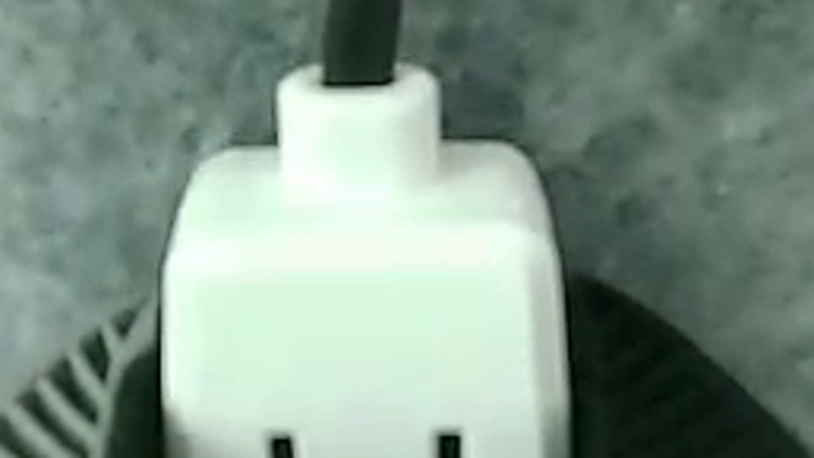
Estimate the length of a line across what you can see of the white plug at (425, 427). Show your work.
Physical size ≈ 3.0 cm
Edge pixels: (168, 427), (566, 427)
Size in the image = 566 - 168 = 398 px
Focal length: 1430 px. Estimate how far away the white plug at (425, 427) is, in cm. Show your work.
Depth = focal length × physical size / size in the image = 1430 × 3.0 / 398 = 10.8 cm
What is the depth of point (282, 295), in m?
0.105
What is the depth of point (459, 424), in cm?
11.0
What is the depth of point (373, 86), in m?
0.108
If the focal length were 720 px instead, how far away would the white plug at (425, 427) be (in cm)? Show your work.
Depth = focal length × physical size / size in the image = 720 × 3.0 / 398 = 5.4 cm
